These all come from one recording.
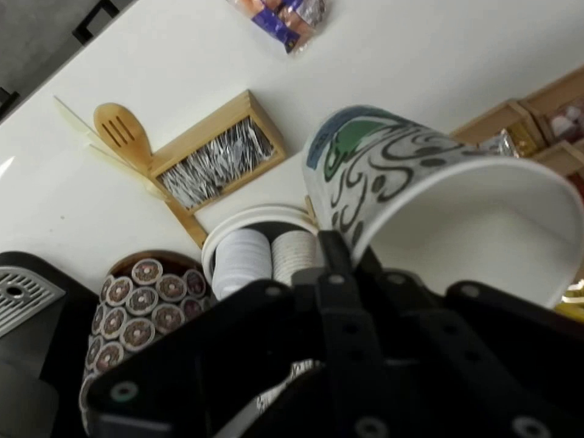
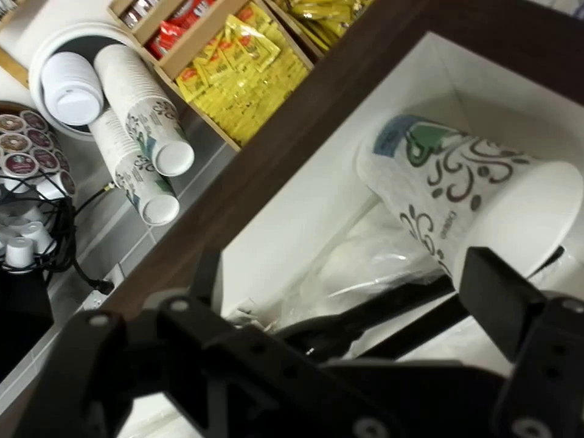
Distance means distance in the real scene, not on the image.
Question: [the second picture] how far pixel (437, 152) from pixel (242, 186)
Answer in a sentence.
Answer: Measured point to point, pixel (437, 152) and pixel (242, 186) are 0.133 metres apart.

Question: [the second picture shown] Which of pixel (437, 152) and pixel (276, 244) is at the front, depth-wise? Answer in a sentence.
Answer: Comparing how far pixel (437, 152) and pixel (276, 244) are from the camera, the nearer is pixel (437, 152).

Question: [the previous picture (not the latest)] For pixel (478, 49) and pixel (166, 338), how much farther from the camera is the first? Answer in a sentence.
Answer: The difference in camera distance, pixel (478, 49) minus pixel (166, 338), is 0.530 metres.

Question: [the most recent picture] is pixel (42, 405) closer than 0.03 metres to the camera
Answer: No

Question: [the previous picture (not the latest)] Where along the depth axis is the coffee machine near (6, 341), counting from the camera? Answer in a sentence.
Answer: The coffee machine near (6, 341) sits 0.750 metres from the camera.

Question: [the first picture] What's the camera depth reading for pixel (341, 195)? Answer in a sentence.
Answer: Seen from the camera, pixel (341, 195) lies at a depth of 0.173 metres.

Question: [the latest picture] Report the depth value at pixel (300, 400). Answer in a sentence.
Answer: Seen from the camera, pixel (300, 400) lies at a depth of 0.075 metres.

